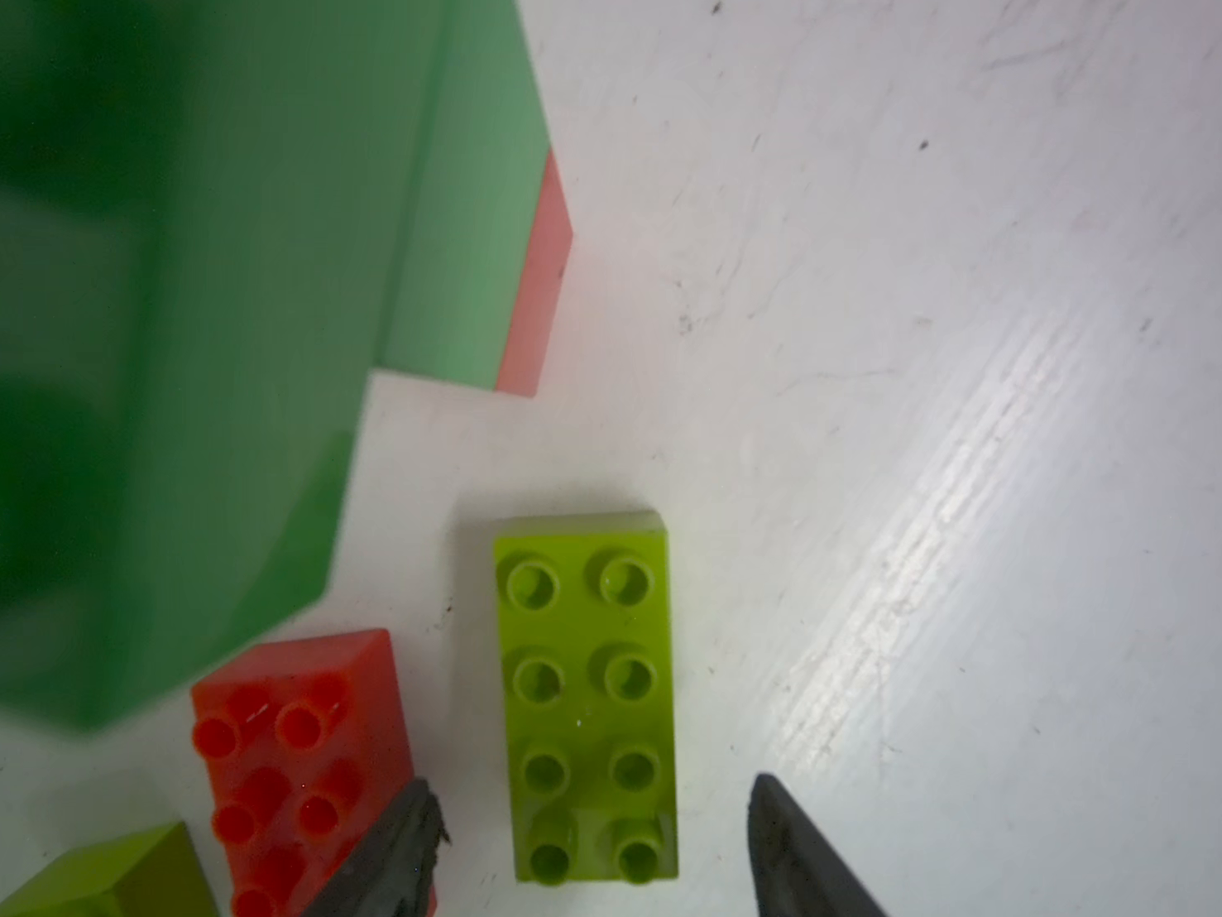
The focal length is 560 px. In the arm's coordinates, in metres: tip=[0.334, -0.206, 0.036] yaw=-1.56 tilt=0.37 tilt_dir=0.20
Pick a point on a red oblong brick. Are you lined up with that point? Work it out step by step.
Red oblong brick: at (301, 756)
Going straight down, the gripper lands at: (601, 779)
Gap right in the picture ≈ -0.058 m
Gap up in the picture ≈ 0.001 m
Picture right, in the arm's axes = (cos(yaw), sin(yaw)) = (cos(-1.56), sin(-1.56)) = (0.011, -1.000)
Picture up, in the arm's axes = (-sin(yaw), cos(yaw)) = (1.000, 0.011)
Move = gap right * picture right + gap up * picture up = -0.058 * (0.011, -1.000) + 0.001 * (1.000, 0.011) = (0.000, 0.058) m
New position = tip + move = (0.334, -0.206) + (0.000, 0.058) = (0.334, -0.148) m
Distance to move = sqrt(0.000^2 + 0.058^2) = 0.058 m
Lined up (within 0.02 m)? 0.058 >= 0.02, so no
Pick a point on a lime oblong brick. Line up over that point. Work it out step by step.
Lime oblong brick: at (587, 697)
Going straight down, the gripper lands at: (601, 779)
Gap right in the picture ≈ -0.002 m
Gap up in the picture ≈ 0.014 m
Picture right, in the arm's axes = (cos(yaw), sin(yaw)) = (cos(-1.56), sin(-1.56)) = (0.011, -1.000)
Picture up, in the arm's axes = (-sin(yaw), cos(yaw)) = (1.000, 0.011)
Move = gap right * picture right + gap up * picture up = -0.002 * (0.011, -1.000) + 0.014 * (1.000, 0.011) = (0.014, 0.002) m
New position = tip + move = (0.334, -0.206) + (0.014, 0.002) = (0.348, -0.204) m
Distance to move = sqrt(0.014^2 + 0.002^2) = 0.014 m
Already lined up (within 0.02 m)? 0.014 < 0.02, so yes
